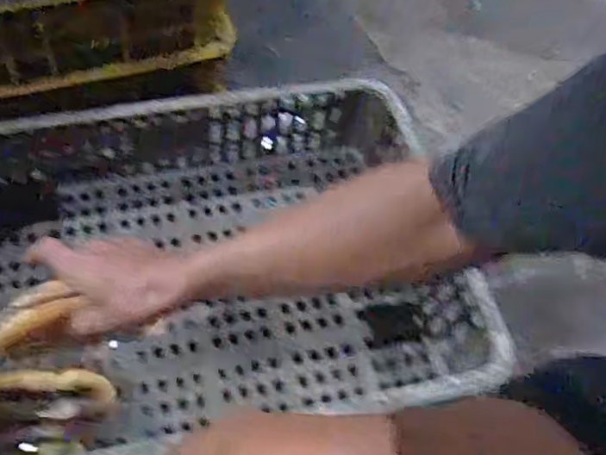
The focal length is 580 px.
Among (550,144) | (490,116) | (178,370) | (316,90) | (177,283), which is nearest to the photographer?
(550,144)

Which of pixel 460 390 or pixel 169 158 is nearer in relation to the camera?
pixel 460 390

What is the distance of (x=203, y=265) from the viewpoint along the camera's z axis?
42.4 centimetres

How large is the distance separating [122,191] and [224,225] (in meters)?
0.149

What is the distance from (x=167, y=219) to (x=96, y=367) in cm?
21.8

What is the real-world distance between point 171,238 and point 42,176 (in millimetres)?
194

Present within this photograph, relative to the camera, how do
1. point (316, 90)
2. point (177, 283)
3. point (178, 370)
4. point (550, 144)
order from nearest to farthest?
point (550, 144), point (177, 283), point (178, 370), point (316, 90)

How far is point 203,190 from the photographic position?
813 millimetres

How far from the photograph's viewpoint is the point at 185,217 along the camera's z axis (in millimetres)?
784

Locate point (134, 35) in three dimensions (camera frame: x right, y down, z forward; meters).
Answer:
(-0.219, -0.250, 0.730)

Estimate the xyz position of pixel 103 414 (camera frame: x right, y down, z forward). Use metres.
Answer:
(-0.217, 0.202, 0.629)

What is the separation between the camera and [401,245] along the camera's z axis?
388 millimetres

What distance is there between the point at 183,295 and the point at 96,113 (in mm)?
368

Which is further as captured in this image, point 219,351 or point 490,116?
point 490,116

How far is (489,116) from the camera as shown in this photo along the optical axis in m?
0.973

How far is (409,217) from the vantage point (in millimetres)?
384

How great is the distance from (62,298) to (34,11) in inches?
14.68

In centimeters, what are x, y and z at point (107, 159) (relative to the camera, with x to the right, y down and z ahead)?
(-27.1, -9.3, 78.2)

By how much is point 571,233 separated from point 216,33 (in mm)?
571

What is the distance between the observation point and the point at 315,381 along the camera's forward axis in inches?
27.99

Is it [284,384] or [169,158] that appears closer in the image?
[284,384]

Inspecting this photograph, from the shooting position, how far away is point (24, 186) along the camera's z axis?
74.3 centimetres

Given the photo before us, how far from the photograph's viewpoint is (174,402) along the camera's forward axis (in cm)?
66.3
